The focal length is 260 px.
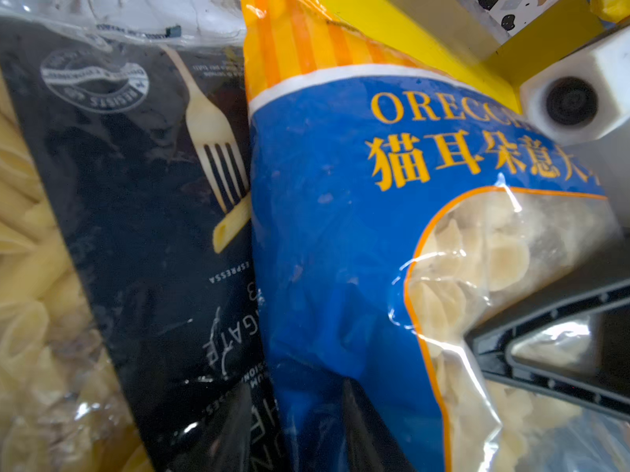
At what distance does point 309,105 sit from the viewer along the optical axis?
9.8cm

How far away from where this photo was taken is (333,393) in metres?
0.083

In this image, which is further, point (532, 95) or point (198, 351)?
point (532, 95)

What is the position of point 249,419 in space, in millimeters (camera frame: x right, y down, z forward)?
(-23, 59, 87)

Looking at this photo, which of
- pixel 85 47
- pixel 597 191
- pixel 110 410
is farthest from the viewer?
pixel 597 191

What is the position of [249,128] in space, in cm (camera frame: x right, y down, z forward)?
(-2.9, -4.4, 11.6)

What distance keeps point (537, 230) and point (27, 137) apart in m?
0.173

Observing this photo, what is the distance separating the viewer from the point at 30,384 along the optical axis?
0.214ft

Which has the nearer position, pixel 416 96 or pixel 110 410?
pixel 110 410

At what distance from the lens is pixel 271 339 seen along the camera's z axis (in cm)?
8.7

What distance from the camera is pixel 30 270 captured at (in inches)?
2.72

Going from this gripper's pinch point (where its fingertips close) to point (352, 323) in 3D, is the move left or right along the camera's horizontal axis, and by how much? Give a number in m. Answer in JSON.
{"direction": "right", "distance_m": 0.018}

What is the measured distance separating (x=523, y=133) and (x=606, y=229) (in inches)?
1.87

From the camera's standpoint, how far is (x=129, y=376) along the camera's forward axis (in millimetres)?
73

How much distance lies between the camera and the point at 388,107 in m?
0.103

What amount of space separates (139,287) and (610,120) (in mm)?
185

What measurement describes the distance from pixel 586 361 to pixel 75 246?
0.608ft

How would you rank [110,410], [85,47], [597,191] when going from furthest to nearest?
[597,191]
[85,47]
[110,410]

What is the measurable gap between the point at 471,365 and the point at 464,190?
0.056 m

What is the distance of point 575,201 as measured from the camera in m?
0.113

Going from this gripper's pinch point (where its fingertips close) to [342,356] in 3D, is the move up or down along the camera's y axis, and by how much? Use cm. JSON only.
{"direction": "up", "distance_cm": 2.0}

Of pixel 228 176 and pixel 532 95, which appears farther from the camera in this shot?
pixel 532 95

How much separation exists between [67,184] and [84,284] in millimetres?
28

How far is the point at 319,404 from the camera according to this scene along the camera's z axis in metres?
0.084

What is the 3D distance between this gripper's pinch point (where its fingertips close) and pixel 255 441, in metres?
0.021

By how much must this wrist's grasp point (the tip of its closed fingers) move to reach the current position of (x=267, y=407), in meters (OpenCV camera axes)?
(-0.011, 0.006, 0.006)

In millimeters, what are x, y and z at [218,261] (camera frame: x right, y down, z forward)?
(-35, 9, 94)
